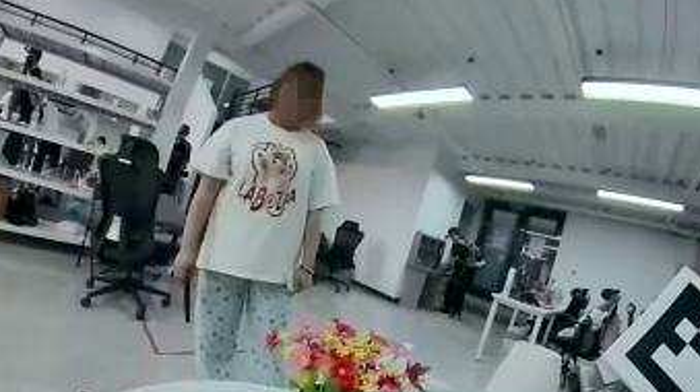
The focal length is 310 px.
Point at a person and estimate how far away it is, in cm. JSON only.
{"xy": [259, 223], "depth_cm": 103.8}
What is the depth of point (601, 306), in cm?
296.6
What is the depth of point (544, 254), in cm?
509.0
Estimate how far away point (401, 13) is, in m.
2.301
